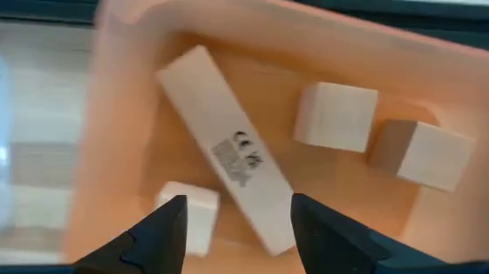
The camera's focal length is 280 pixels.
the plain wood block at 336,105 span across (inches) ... 1.5
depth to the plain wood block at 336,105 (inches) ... 5.7
